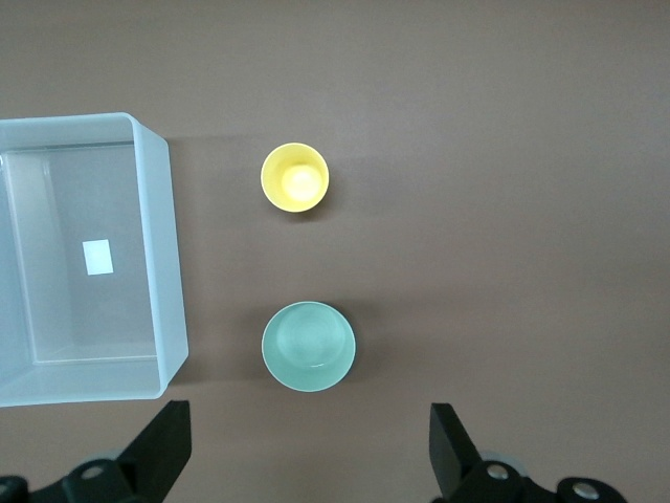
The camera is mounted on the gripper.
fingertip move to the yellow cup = 0.048 m left, 0.138 m up, 0.389 m forward
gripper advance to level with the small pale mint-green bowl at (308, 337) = 0.393 m
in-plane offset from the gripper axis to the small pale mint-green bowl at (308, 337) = 0.032 m left, 0.086 m down
